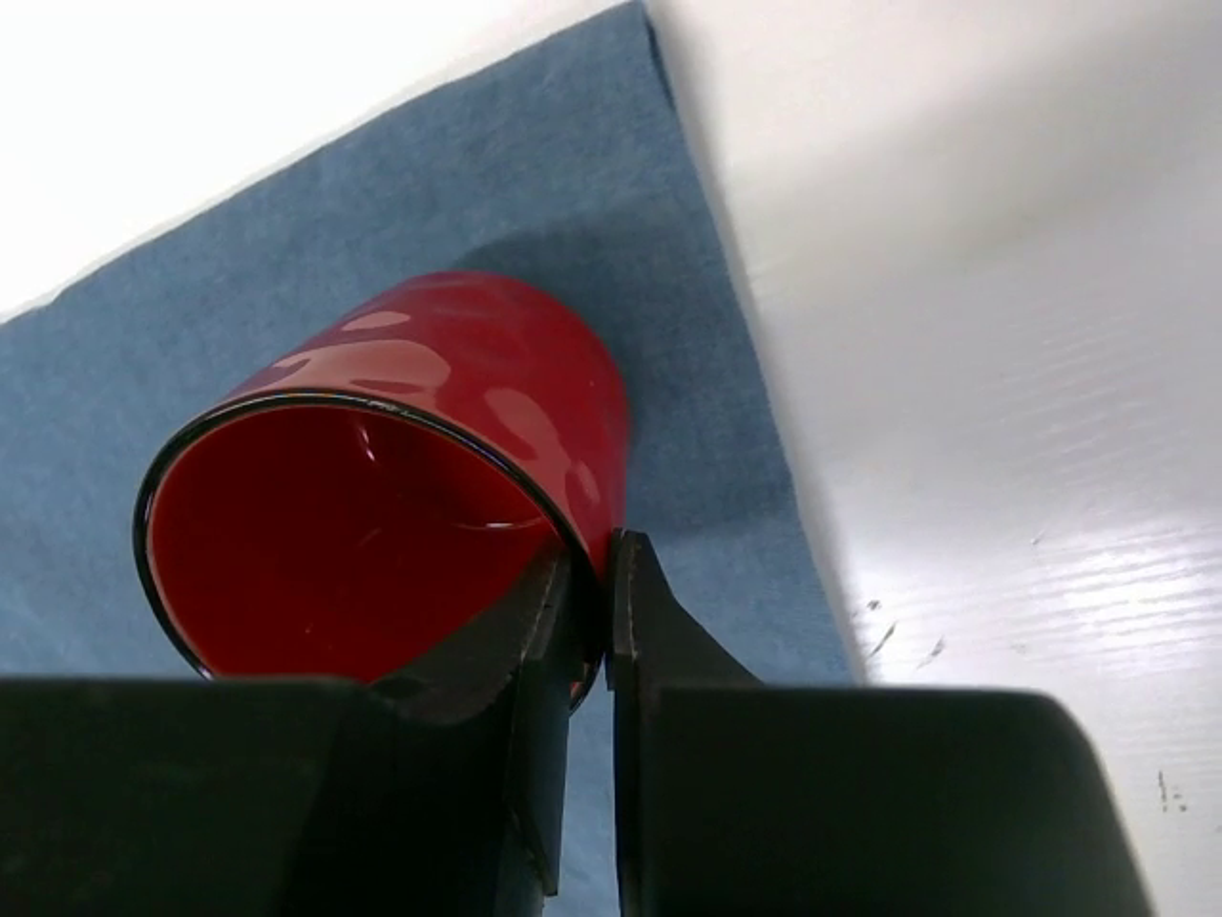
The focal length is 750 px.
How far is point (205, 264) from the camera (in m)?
0.236
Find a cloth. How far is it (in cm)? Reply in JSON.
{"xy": [541, 170], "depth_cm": 19.9}
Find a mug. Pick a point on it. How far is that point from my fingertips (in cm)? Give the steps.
Where the fingertips would meet: at (598, 549), depth ~ 14.9 cm
Mug: at (375, 486), depth ~ 19.7 cm
Ahead = object depth - fingertip depth = 19.7 - 14.9 = 4.8 cm
Right of the fingertips ~ -6.1 cm
Down from the fingertips ~ -1.0 cm
Straight-line distance = sqrt(ahead**2 + right**2 + down**2) = sqrt(4.8**2 + (-6.1)**2 + (-1.0)**2) = 7.8 cm
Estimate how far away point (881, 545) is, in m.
0.207
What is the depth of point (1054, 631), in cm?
20.1
